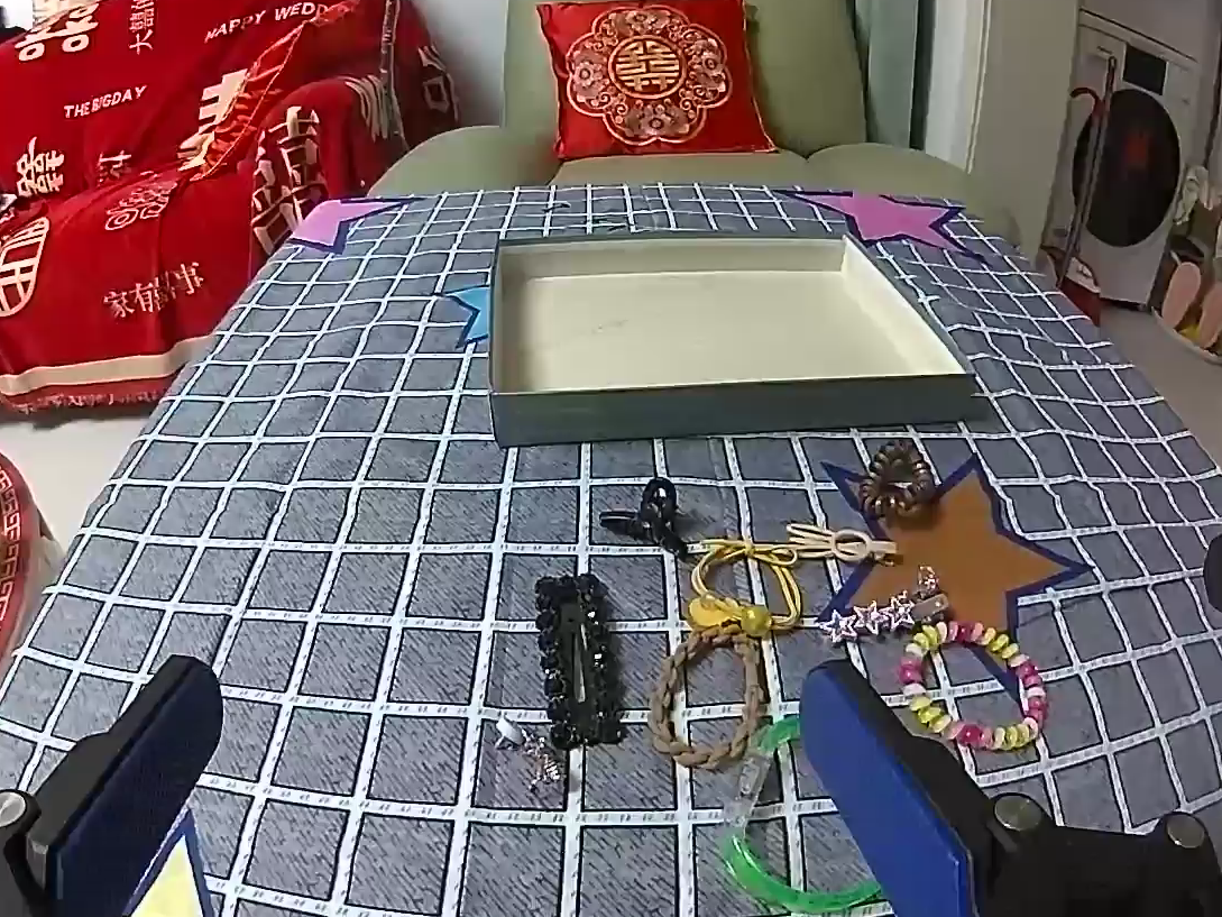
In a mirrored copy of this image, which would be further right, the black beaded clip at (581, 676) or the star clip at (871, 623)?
The black beaded clip.
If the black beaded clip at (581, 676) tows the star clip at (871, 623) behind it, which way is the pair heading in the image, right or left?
Left.
